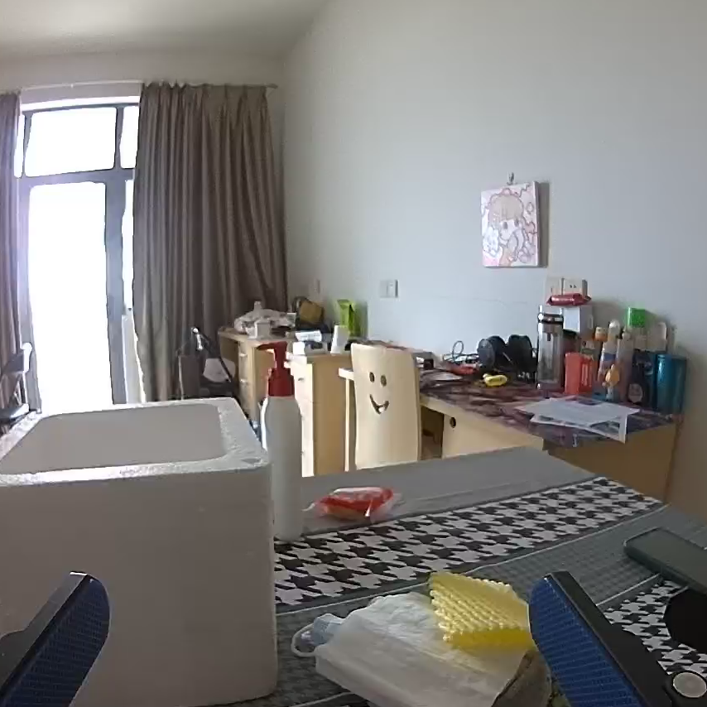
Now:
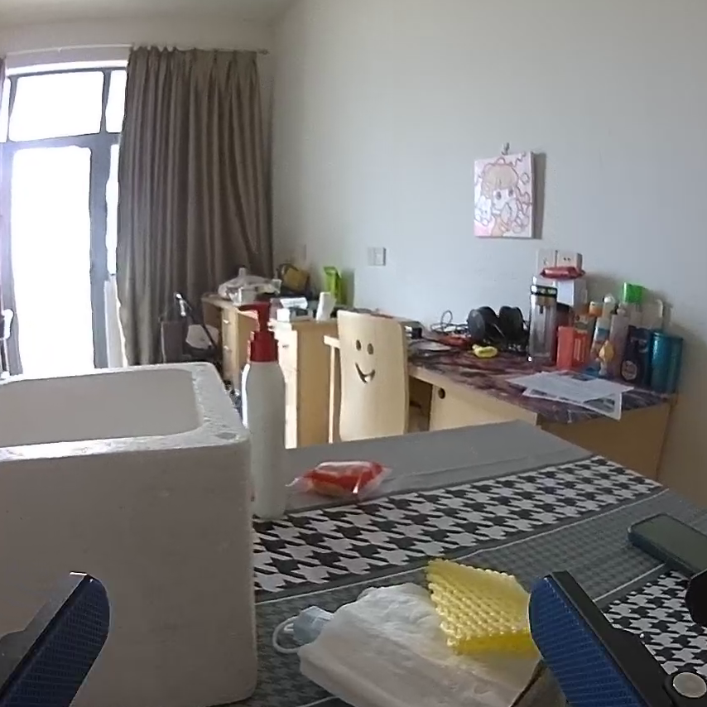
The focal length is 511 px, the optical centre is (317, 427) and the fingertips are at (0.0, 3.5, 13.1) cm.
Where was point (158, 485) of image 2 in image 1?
[190, 504]
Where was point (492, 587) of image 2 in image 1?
[487, 593]
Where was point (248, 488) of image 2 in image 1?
[270, 509]
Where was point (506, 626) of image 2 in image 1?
[495, 623]
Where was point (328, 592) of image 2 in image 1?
[342, 604]
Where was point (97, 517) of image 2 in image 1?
[139, 531]
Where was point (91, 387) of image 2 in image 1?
[126, 420]
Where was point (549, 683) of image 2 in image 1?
[536, 675]
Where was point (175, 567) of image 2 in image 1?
[207, 575]
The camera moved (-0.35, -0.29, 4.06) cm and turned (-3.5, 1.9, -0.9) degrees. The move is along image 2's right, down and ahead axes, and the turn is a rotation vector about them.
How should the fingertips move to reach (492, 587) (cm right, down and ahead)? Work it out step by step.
In image 1: (487, 593)
Lens distortion: noticeable, but triangulation still works here
Without the rotation = (487, 593) rotated by (3.5, -1.9, 0.9) degrees = (463, 560)
Shift in x = 463 - 492 = -29 px
Pixels from centre = 463 - 317 = 146 px
Depth = (focal length * move right - pixels from centre * move ahead) / shift = (511 * (-0.35) - 146 * 4.06) / (-29) = (-178.85 - 592.76) / (-29) = -771.61 / (-29) = 26.6 cm
Right of the camera ≈ 9.8 cm
Down from the camera ≈ 9.0 cm
From the fingertips = (right, down, depth) - fingertips = (9.8, 9.0, 26.6) - (0.0, 3.5, 13.1) = (9.8, 5.5, 13.5) cm
Would closing now pinch that exact spot? no
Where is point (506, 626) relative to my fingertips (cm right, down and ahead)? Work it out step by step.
In image 1: (495, 623)
Lens distortion: noticeable, but triangulation still works here
Without the rotation = (495, 623) rotated by (3.5, -1.9, 0.9) degrees = (470, 589)
Shift in y = 589 - 626 = -37 px
Pixels from centre = 589 - 427 = 162 px
Depth = (focal length * move down - pixels from centre * move ahead) / shift = (511 * (-0.29) - 162 * 4.06) / (-37) = (-148.19 - 657.72) / (-37) = -805.91 / (-37) = 21.8 cm
Right of the camera ≈ 9.0 cm
Down from the camera ≈ 9.5 cm
From the fingertips = (right, down, depth) - fingertips = (9.0, 9.5, 21.8) - (0.0, 3.5, 13.1) = (9.0, 6.0, 8.7) cm
Would closing now pinch that exact spot? no
